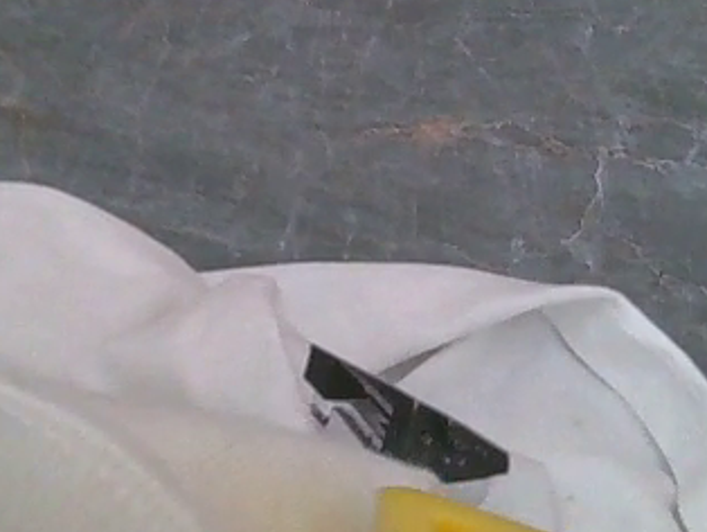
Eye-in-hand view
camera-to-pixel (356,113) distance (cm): 32.3
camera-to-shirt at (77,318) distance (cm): 22.2
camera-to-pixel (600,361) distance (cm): 28.1
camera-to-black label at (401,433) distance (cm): 21.4
